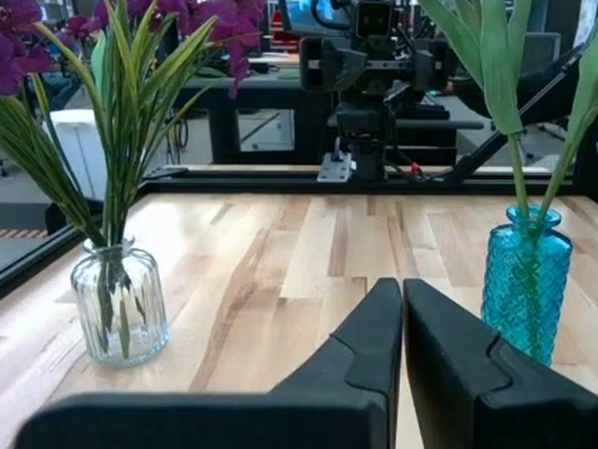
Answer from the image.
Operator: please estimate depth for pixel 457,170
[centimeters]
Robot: 72.7
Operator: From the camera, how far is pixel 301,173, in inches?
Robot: 31.9
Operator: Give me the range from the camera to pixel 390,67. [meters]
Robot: 0.555
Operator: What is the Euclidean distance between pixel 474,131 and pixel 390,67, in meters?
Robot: 0.524
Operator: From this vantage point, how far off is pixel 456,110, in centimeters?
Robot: 106.6
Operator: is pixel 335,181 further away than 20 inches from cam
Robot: yes
